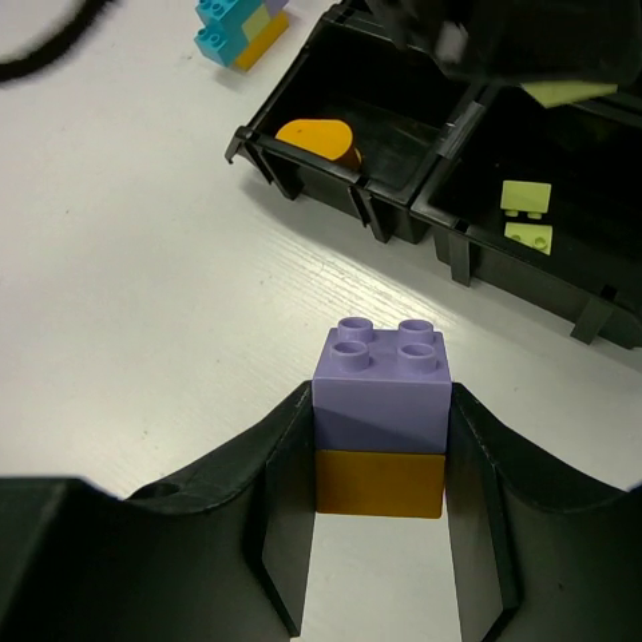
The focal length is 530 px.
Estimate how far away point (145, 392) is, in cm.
39.2
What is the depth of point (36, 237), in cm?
46.2
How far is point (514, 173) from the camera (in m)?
0.40
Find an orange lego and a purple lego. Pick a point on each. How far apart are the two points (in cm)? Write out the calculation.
Orange lego: pixel (377, 482), depth: about 12.7 cm
Purple lego: pixel (380, 388), depth: about 11.7 cm
Offset in the image plane: about 2.4 cm
Depth offset = 12.7 - 11.7 = 1.0 cm
Distance = sqrt(offset in the image plane^2 + depth offset^2) = sqrt(2.4^2 + 1.0^2) = 2.6 cm
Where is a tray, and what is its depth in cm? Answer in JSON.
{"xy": [399, 213], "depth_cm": 34.9}
